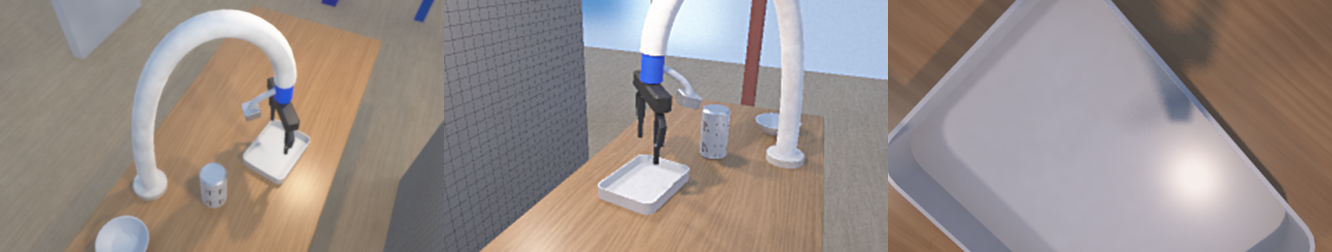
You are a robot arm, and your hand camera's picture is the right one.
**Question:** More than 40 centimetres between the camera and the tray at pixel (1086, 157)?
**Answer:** No.

